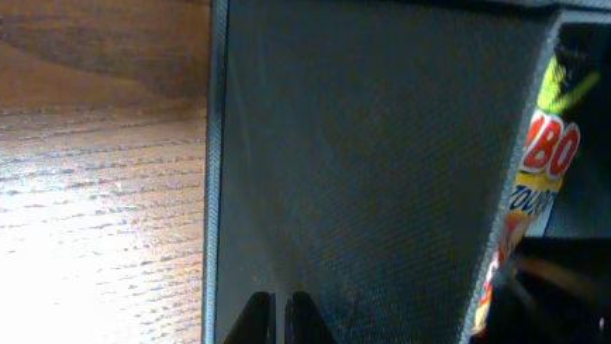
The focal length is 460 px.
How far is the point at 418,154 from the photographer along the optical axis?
0.067 meters

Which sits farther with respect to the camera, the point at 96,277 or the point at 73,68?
the point at 96,277

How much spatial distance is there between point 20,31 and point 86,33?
0.042ft

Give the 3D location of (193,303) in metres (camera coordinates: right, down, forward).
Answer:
(-0.035, 0.041, 0.142)

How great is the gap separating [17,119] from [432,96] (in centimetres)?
8.5

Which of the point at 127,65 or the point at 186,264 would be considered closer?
the point at 127,65

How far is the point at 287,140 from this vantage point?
93 millimetres

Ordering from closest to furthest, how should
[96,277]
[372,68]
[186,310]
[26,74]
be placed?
[372,68] → [26,74] → [96,277] → [186,310]

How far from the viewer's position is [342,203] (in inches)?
3.23

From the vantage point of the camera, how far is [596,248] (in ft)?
0.602

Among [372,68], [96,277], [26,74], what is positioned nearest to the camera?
[372,68]

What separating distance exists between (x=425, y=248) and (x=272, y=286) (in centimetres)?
4.9

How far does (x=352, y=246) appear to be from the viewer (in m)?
0.082

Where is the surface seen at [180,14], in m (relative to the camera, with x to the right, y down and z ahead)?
(-0.030, -0.037, 0.106)

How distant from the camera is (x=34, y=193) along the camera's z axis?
102 mm

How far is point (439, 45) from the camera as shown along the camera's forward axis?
61 mm

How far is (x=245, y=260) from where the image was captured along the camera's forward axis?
4.62 inches

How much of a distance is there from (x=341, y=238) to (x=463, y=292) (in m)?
0.025

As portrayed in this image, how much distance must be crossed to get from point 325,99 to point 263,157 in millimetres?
26

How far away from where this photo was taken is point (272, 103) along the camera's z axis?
0.096 m

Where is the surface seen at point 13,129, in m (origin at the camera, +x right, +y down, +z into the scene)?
(-0.063, -0.009, 0.094)

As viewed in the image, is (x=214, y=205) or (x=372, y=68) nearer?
(x=372, y=68)
